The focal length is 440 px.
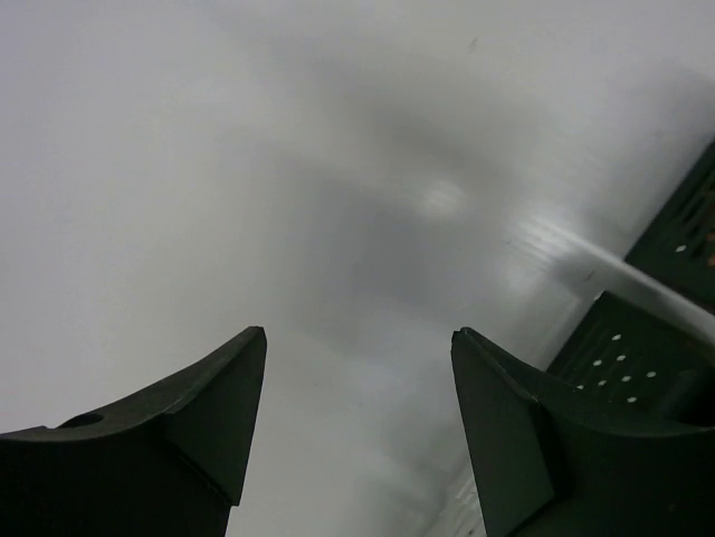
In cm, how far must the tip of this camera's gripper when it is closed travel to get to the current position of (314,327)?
12.3

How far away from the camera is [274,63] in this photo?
24.6 cm

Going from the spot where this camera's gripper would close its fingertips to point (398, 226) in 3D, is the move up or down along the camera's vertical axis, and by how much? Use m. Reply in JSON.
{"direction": "up", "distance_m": 0.048}

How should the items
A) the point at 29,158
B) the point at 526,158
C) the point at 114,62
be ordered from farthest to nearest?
the point at 29,158
the point at 114,62
the point at 526,158

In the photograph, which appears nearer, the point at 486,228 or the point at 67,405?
the point at 486,228

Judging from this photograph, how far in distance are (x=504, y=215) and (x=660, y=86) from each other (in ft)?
0.303

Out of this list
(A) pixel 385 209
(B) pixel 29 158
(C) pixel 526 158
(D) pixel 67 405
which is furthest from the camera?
(D) pixel 67 405

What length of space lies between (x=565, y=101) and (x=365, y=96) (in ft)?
0.335

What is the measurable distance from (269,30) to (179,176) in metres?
0.101

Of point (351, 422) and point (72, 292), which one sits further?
point (72, 292)

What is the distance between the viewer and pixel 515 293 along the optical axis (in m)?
0.238

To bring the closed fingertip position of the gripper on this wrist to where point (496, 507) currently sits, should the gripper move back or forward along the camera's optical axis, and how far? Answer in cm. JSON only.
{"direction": "back", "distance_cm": 4.6}

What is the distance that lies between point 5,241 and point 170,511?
0.332m

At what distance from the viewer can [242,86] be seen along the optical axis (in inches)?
9.95

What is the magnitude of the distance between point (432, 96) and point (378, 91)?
0.097 feet

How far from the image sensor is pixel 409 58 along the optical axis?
9.04 inches

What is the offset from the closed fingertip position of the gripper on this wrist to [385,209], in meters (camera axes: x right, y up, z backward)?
(0.014, 0.057, -0.097)

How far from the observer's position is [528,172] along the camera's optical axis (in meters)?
0.226

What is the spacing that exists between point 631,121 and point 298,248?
7.33 inches

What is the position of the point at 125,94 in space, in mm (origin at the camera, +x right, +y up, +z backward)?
(-149, 112, -271)

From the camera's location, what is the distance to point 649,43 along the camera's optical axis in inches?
8.06

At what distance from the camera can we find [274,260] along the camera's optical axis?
26.7 centimetres

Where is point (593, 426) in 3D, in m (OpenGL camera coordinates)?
(0.036, -0.024, -0.068)

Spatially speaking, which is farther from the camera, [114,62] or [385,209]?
[114,62]

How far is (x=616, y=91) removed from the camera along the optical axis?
211mm

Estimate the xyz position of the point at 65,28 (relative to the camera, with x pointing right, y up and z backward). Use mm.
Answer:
(-188, 154, -273)

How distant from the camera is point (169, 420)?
0.254ft
